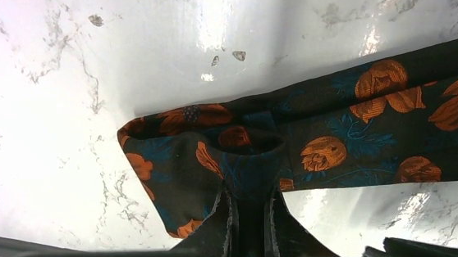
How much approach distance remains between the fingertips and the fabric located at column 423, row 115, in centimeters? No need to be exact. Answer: approx. 2 centimeters
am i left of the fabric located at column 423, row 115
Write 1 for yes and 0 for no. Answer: 1
